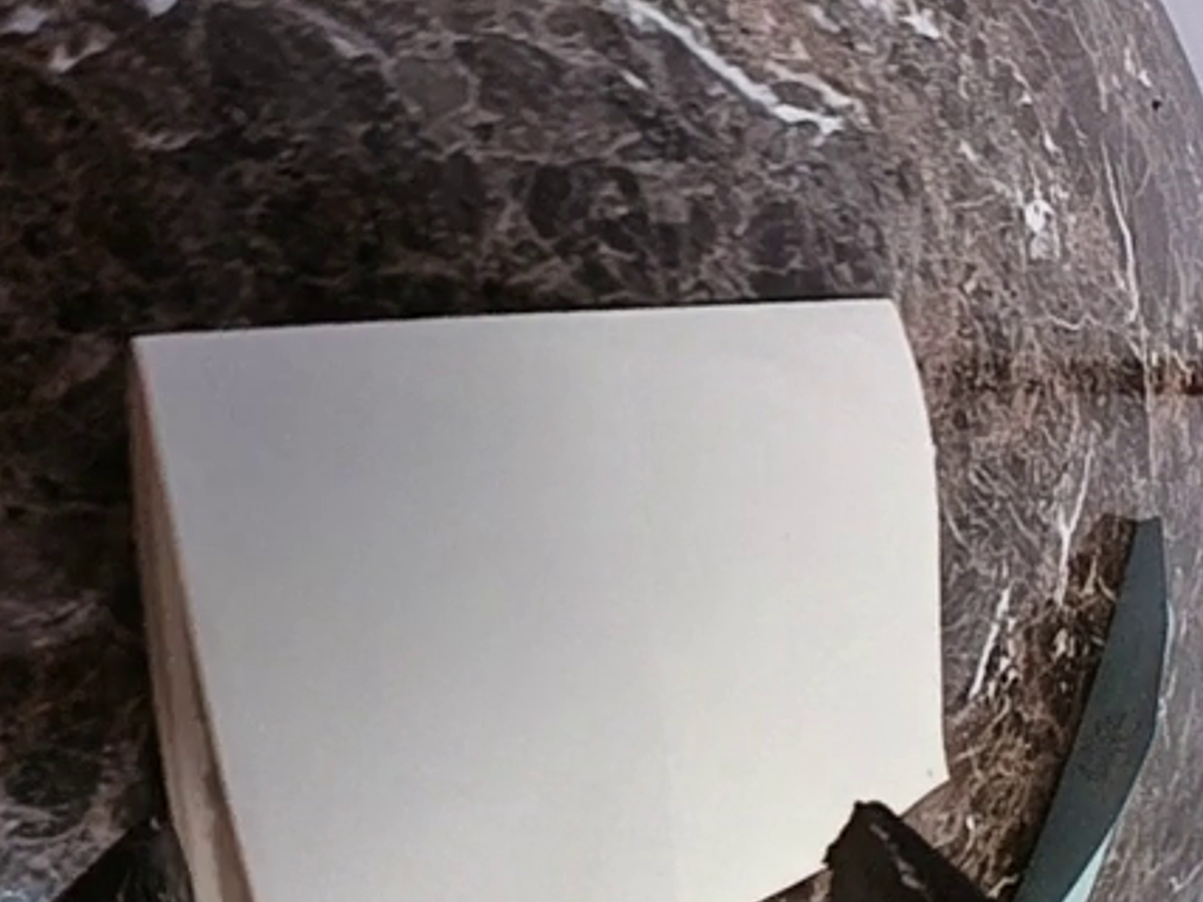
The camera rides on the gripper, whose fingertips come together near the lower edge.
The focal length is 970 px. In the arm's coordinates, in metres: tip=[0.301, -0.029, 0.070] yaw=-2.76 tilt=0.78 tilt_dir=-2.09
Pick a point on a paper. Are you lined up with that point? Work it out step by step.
Paper: pixel (545, 613)
Where the gripper would land, going straight down: (331, 756)
Error right in the picture ~ 0.040 m
Error up in the picture ~ 0.014 m
Picture right, in the arm's axes = (cos(yaw), sin(yaw)) = (cos(-2.76), sin(-2.76)) = (-0.928, -0.372)
Picture up, in the arm's axes = (-sin(yaw), cos(yaw)) = (0.372, -0.928)
Move = error right * picture right + error up * picture up = 0.040 * (-0.928, -0.372) + 0.014 * (0.372, -0.928) = (-0.032, -0.028) m
Goal = tip + move = (0.301, -0.029) + (-0.032, -0.028) = (0.269, -0.057) m
Distance to move = sqrt((-0.032)**2 + (-0.028)**2) = 0.043 m
Lined up (within 0.02 m)? 0.043 >= 0.02, so no
